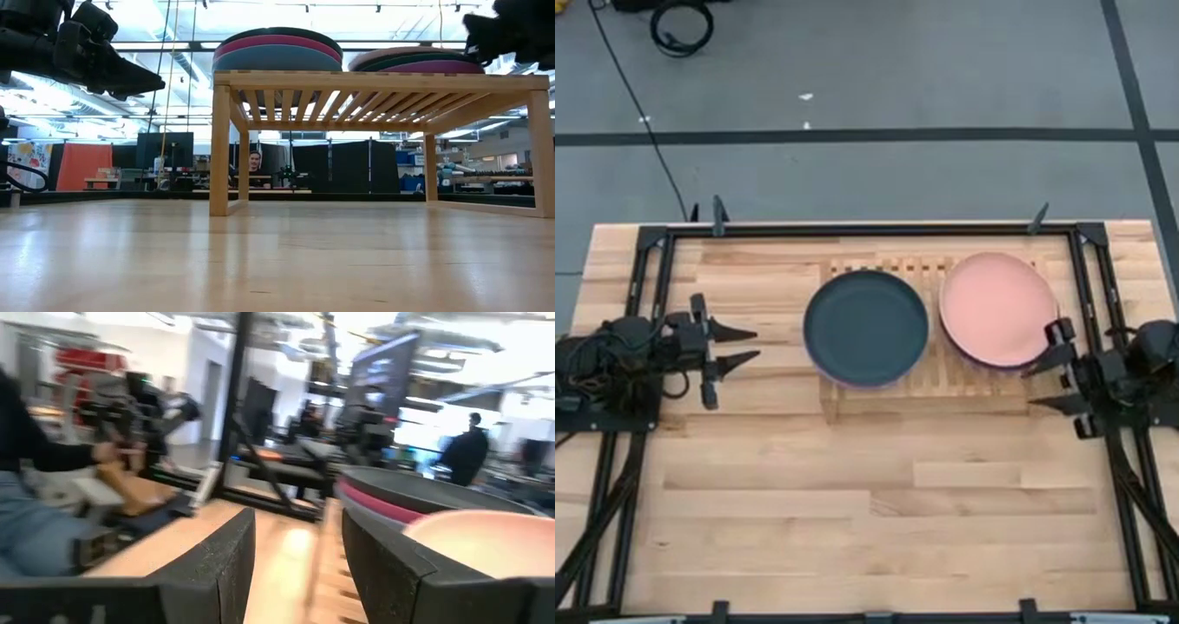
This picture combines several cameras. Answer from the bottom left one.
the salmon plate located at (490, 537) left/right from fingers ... Right by 5.8 in
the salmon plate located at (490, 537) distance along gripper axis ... 3.0 in
